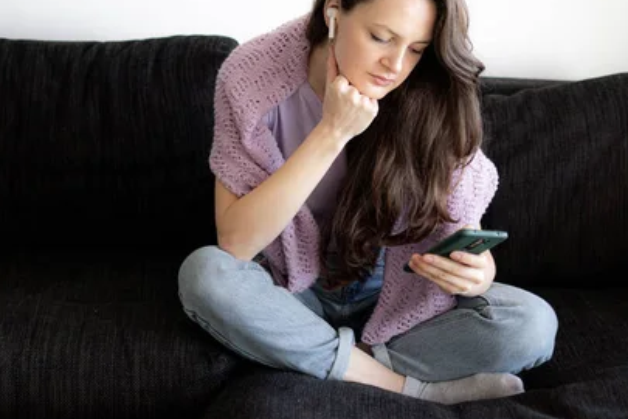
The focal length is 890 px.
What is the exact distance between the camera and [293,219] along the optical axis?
1.51 meters

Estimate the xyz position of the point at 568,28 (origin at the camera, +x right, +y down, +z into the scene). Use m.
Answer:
(0.59, -0.42, 2.07)

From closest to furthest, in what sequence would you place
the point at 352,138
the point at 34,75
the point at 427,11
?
the point at 427,11
the point at 352,138
the point at 34,75

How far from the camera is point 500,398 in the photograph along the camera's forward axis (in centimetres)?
141

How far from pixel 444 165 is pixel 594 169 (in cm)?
44

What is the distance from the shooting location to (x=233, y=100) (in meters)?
1.46

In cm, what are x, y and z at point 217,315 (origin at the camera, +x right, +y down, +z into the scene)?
(-15, 17, 140)

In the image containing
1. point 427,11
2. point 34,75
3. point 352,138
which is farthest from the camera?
point 34,75

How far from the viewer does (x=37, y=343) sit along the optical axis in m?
1.45

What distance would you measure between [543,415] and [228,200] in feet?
1.94

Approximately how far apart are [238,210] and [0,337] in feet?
1.46

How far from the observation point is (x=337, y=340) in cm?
146

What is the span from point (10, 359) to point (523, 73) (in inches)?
51.8

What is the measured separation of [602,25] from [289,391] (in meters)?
1.23

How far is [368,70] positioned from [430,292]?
1.35 feet

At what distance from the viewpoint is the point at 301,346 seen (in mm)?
1402

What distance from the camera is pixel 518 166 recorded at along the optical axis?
1734 millimetres

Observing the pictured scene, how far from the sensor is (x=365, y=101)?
1321 mm

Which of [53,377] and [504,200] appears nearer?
[53,377]

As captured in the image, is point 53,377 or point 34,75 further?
point 34,75

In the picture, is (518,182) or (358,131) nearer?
(358,131)

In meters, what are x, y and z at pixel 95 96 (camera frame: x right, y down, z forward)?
(-0.44, -0.23, 1.78)

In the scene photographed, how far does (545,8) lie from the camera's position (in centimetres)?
205
